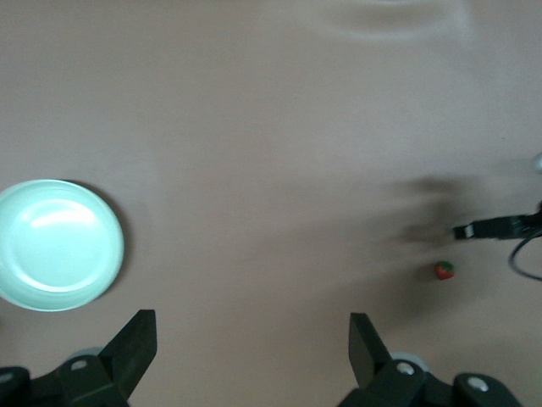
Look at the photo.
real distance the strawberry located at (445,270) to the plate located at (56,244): 66.2cm
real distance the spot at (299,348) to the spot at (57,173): 49.0cm
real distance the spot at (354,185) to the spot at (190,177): 27.9cm
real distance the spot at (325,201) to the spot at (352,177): 6.4cm
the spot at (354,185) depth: 57.6cm
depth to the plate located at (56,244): 50.3cm
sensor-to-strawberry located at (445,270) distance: 60.1cm
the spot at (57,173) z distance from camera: 50.1cm
